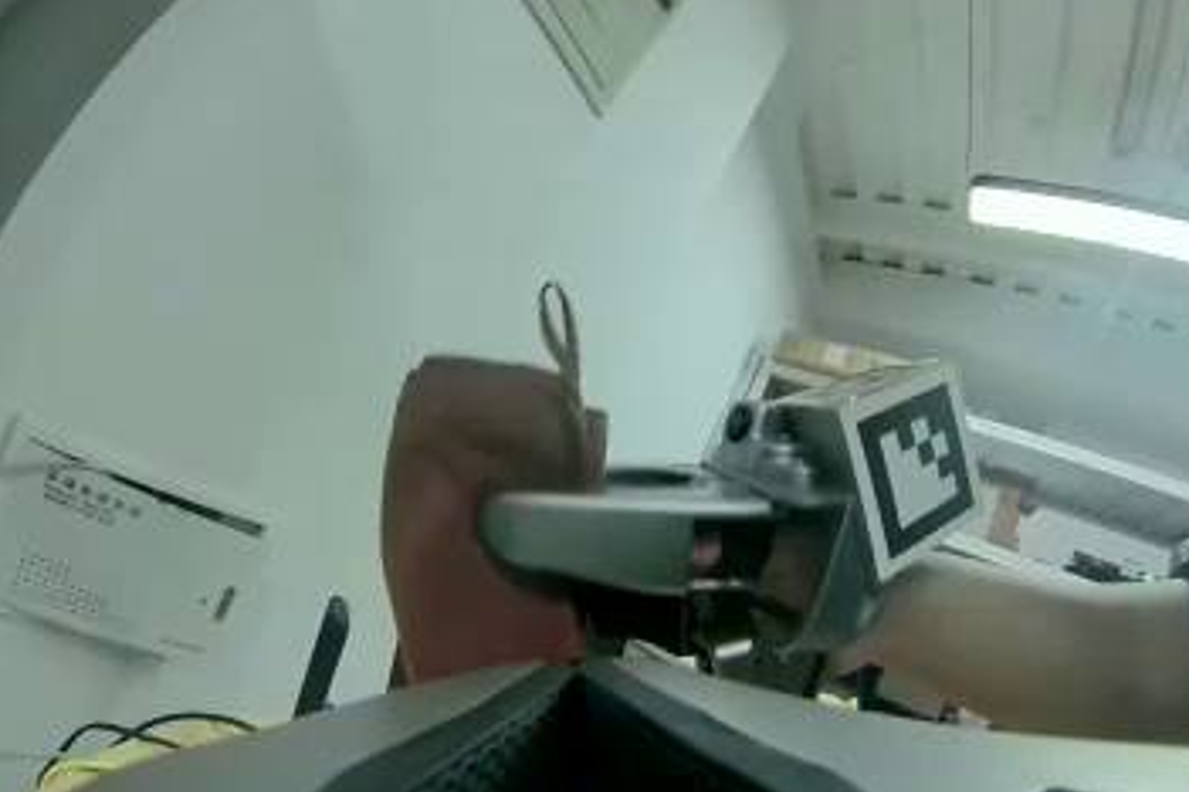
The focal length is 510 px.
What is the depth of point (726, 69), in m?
1.029
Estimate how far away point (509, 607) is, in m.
0.176
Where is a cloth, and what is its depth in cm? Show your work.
Location: (475, 428)
Edge pixels: (384, 485), (597, 485)
Apparent size = 597 − 384 = 213 px
Actual size ≈ 7.8 cm
Depth = focal length × actual size ÷ apparent size = 510 × 7.8 ÷ 213 = 18.7 cm
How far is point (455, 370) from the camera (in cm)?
17.2
